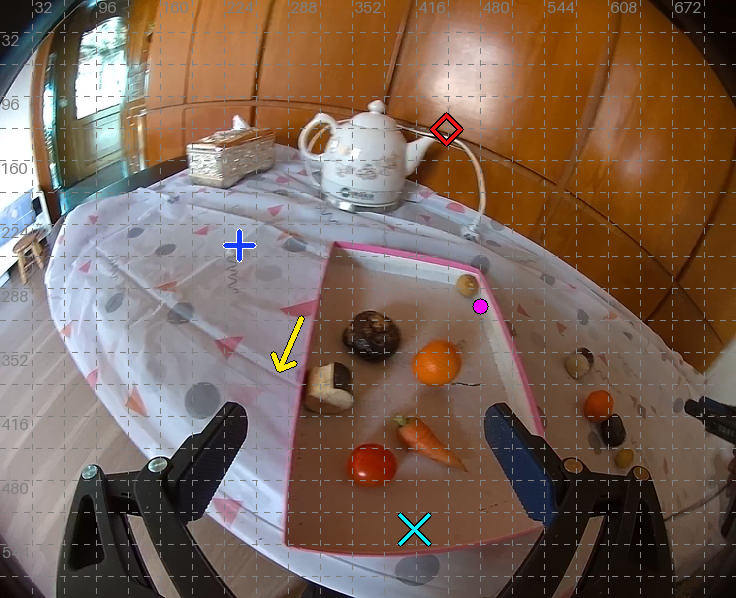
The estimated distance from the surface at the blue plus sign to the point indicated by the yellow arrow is 7.8 inches.
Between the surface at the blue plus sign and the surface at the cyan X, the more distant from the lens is the surface at the blue plus sign.
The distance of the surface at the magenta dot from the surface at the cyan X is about 9.9 inches.
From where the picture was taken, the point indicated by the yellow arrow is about 8.6 inches away.
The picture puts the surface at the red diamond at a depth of 17.4 inches.
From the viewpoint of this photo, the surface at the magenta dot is 12.5 inches away.
